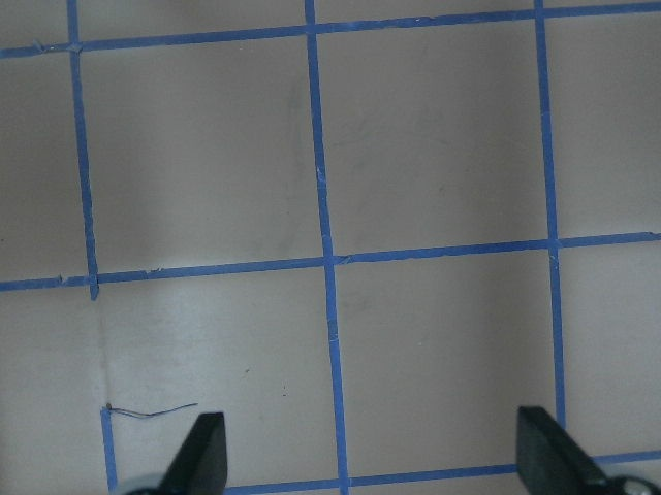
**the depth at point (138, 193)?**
498 millimetres

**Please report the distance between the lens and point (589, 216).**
506 millimetres

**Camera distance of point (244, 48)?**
491 millimetres

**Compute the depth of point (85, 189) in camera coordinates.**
497 millimetres

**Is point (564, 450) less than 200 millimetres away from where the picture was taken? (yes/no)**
yes

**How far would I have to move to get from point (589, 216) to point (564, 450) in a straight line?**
451 millimetres

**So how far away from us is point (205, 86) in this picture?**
493 millimetres

